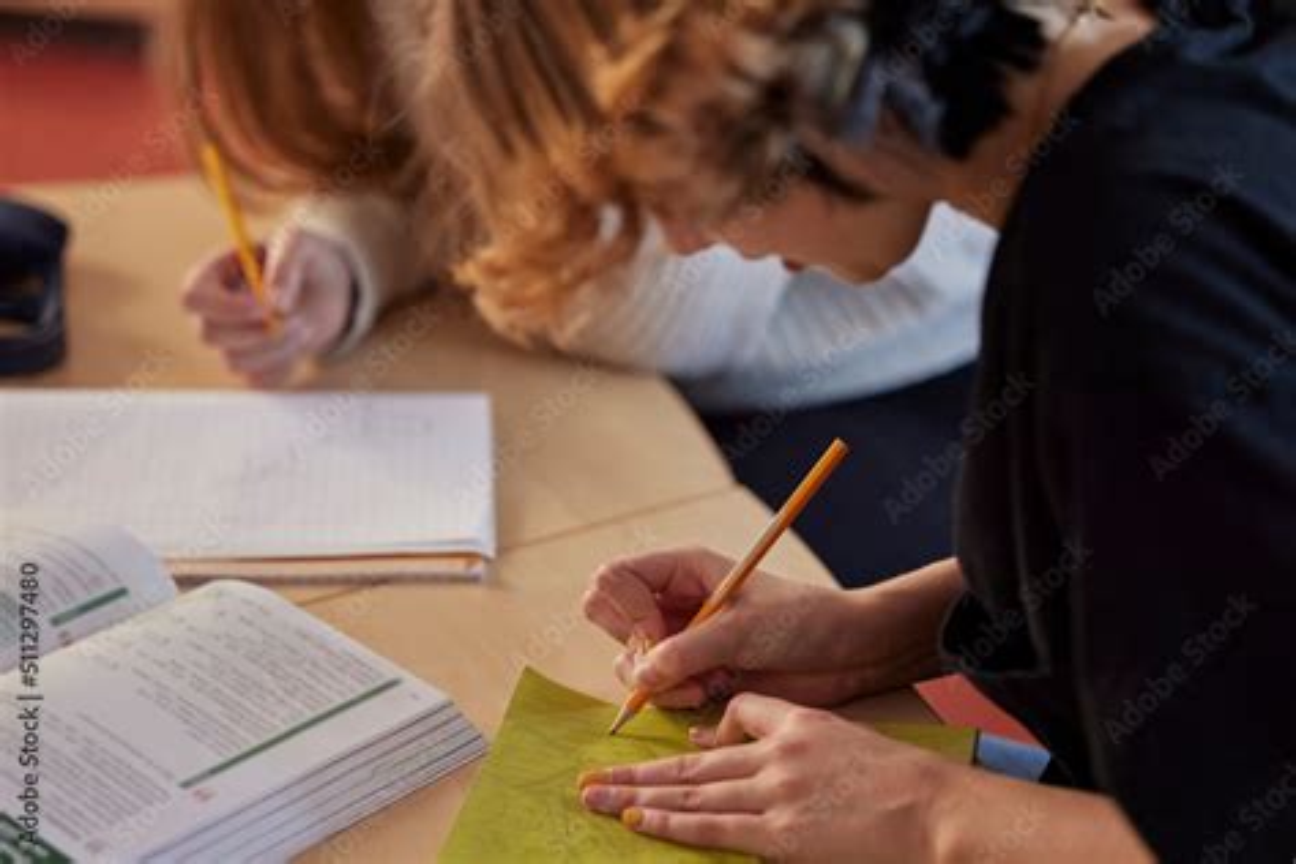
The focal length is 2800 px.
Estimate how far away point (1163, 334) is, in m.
1.001
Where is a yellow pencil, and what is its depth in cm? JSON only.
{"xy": [750, 561], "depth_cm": 118.7}
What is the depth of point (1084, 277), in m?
1.026
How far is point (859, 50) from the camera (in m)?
1.044
